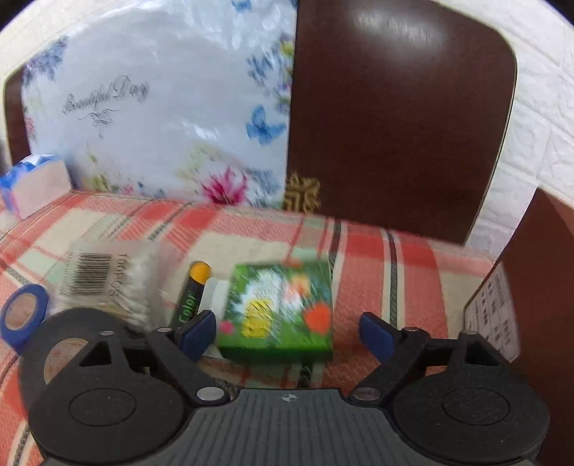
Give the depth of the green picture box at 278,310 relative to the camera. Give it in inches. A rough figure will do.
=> 5
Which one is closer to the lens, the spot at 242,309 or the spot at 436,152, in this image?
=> spot at 242,309
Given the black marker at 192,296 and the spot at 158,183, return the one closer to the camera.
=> black marker at 192,296
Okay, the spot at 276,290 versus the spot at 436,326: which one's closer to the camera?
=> spot at 276,290
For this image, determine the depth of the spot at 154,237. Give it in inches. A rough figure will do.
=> 8
